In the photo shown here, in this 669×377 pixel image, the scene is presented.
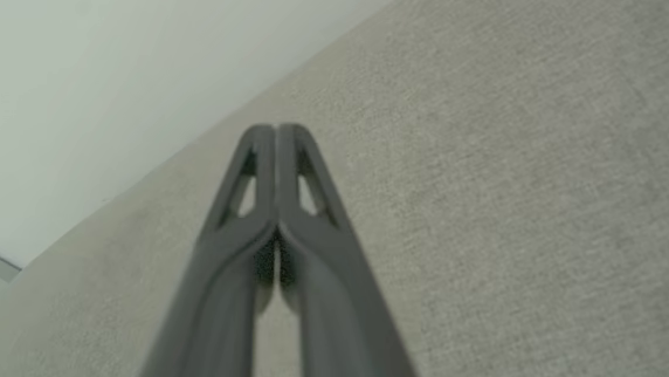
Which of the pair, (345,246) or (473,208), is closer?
(345,246)

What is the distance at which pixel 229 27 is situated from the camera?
0.648 metres

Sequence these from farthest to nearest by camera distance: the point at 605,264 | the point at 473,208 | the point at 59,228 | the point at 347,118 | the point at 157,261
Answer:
the point at 59,228 > the point at 157,261 > the point at 347,118 > the point at 473,208 > the point at 605,264

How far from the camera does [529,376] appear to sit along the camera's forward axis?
0.212 m

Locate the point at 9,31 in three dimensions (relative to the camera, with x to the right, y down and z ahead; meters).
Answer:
(-0.404, -0.194, 0.655)

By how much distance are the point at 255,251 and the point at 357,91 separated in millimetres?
322

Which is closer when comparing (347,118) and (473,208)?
(473,208)

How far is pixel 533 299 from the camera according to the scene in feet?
0.735

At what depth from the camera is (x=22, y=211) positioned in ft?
2.917

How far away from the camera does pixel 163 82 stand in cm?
70.5

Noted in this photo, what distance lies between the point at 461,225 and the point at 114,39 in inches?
21.67

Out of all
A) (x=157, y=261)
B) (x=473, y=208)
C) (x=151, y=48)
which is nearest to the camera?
(x=473, y=208)

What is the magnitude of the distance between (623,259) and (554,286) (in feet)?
0.082

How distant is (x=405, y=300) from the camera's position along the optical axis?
26.0 cm

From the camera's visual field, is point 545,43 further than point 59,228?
No

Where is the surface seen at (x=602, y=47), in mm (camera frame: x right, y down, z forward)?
(122, -65, 269)

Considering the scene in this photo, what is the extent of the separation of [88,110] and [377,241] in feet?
1.924

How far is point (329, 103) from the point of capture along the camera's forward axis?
0.410 m

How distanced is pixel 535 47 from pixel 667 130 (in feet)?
0.298

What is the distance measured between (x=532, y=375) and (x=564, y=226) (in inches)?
2.23

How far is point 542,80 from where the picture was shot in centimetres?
28.0

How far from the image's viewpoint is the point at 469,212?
263 mm

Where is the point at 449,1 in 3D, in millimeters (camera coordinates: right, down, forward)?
(79, -127, 387)
